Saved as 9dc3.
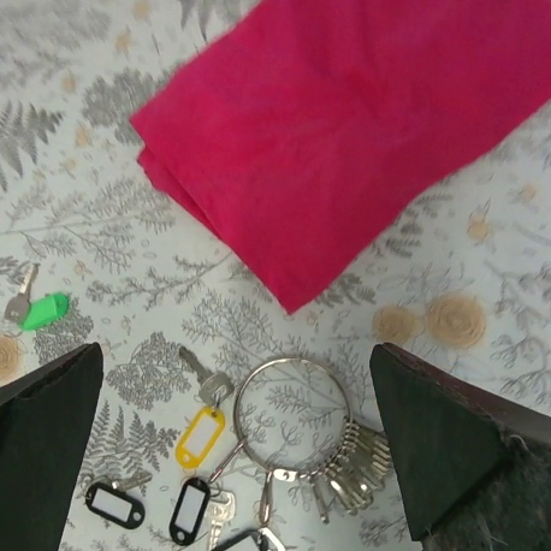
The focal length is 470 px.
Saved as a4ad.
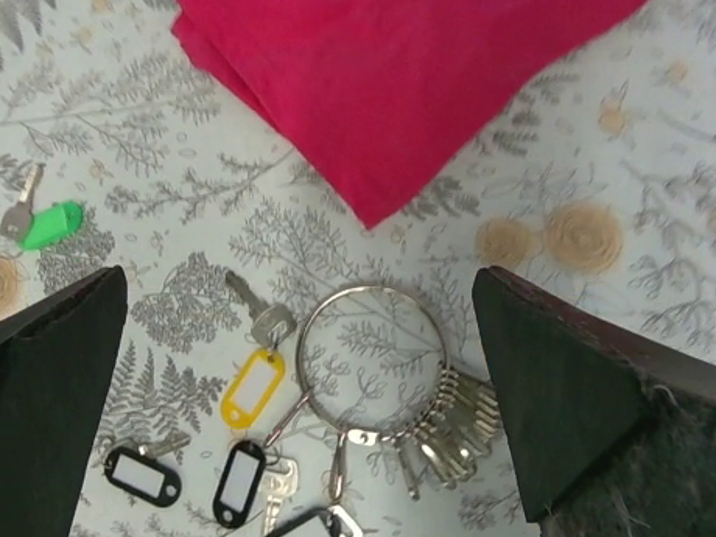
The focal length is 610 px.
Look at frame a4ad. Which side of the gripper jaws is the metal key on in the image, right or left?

Left

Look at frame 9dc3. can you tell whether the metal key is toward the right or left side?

Left

